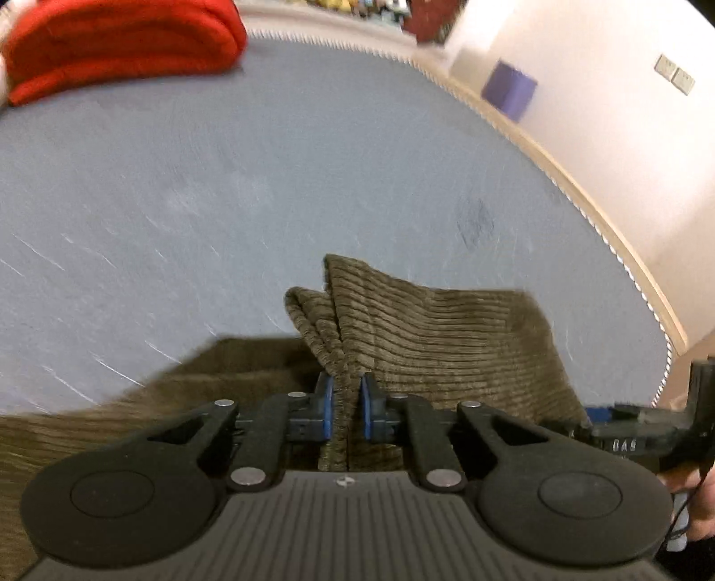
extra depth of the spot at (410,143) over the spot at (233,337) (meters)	0.331
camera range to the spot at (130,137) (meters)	0.357
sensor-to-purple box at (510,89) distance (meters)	1.101
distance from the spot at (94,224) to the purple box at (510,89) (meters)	1.461
